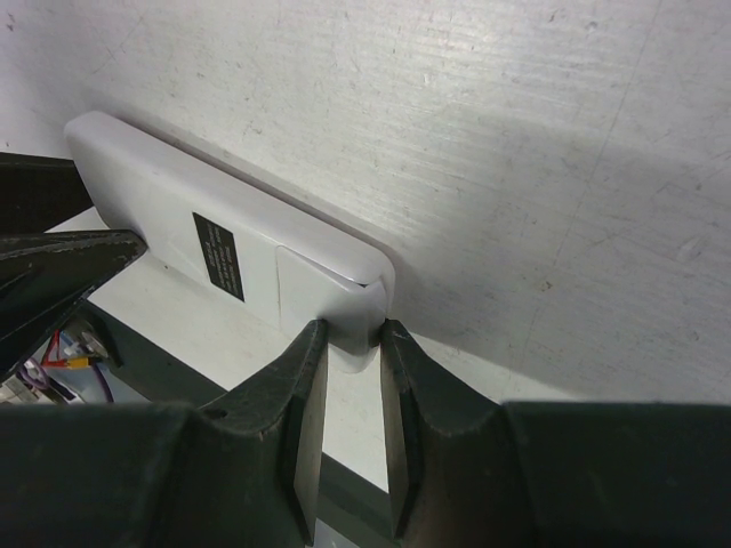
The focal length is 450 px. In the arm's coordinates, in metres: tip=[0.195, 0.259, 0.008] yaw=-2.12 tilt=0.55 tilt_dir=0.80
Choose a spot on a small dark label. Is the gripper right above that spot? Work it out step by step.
Small dark label: at (217, 240)
Spot straight below the gripper: (354, 329)
Offset right in the picture ~ -0.048 m
Offset up in the picture ~ 0.022 m
Picture right, in the arm's axes = (cos(yaw), sin(yaw)) = (cos(-2.12), sin(-2.12)) = (-0.522, -0.853)
Picture up, in the arm's axes = (-sin(yaw), cos(yaw)) = (0.853, -0.522)
Move = offset right * picture right + offset up * picture up = -0.048 * (-0.522, -0.853) + 0.022 * (0.853, -0.522) = (0.044, 0.029) m
Goal = tip + move = (0.195, 0.259) + (0.044, 0.029) = (0.239, 0.288) m
Distance to move = sqrt(0.044**2 + 0.029**2) = 0.053 m
Lined up (within 0.02 m)? 0.053 >= 0.02, so no
